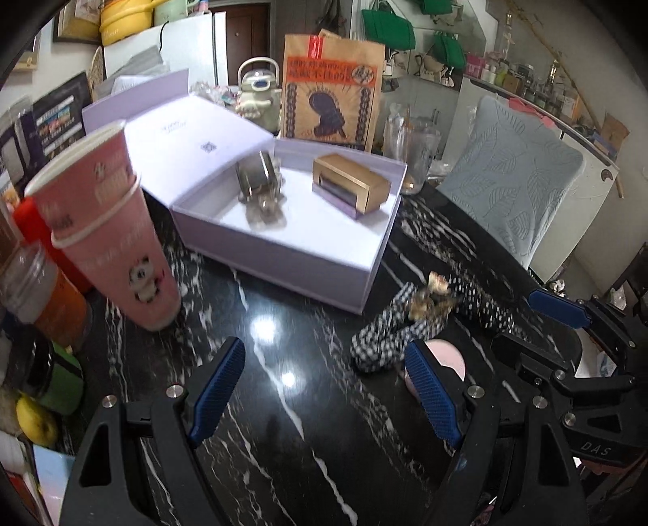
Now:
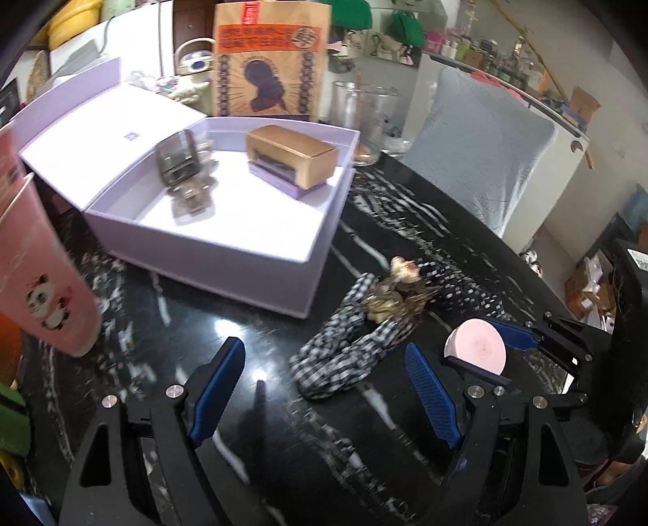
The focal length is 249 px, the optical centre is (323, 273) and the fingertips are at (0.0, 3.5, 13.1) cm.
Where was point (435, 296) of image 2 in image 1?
[459, 305]
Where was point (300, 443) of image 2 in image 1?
[349, 406]
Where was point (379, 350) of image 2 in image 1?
[415, 340]
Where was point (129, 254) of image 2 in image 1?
[209, 249]
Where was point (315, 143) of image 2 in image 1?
[372, 175]
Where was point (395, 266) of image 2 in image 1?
[431, 279]
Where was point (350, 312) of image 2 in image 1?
[395, 310]
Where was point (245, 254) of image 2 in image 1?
[313, 260]
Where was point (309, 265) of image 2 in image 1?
[364, 274]
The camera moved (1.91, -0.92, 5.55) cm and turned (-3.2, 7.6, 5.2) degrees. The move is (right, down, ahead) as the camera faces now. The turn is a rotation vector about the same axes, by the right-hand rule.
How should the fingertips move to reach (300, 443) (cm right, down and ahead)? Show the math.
In image 1: (349, 406)
Lens distortion: too large to triangulate
Depth ≈ 12.3 cm
Right of the camera ≈ -1.3 cm
Down from the camera ≈ 10.1 cm
Offset = (right, down, depth) - fingertips = (-1.3, 10.1, 12.3) - (0.0, 3.5, 13.1) = (-1.3, 6.6, -0.8) cm
If I closed now, would that point be between the fingertips? no
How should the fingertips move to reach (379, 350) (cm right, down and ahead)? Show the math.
In image 1: (415, 340)
Lens distortion: small
Corrected for the turn = (415, 340) rotated by (3.2, -7.6, -5.2) degrees = (383, 316)
Disparity in y = 316 - 350 = -34 px
Pixels from centre = 316 - 273 = 43 px
Depth = (focal length × move down - pixels from centre × move ahead) / disparity = (249 × (-0.92) - 43 × 5.55) / (-34) = (-229.08 - 238.65) / (-34) = -467.73 / (-34) = 13.8 cm
Right of the camera ≈ 3.3 cm
Down from the camera ≈ 4.5 cm
Offset = (right, down, depth) - fingertips = (3.3, 4.5, 13.8) - (0.0, 3.5, 13.1) = (3.3, 1.0, 0.7) cm
If I closed now, would that point be between the fingertips? maybe
